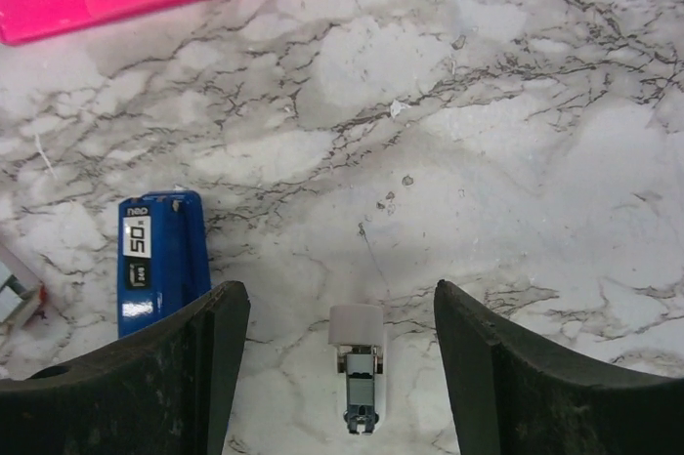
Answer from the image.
Determine whether the blue stapler is within 4 cm of the end-effector fingertips.
no
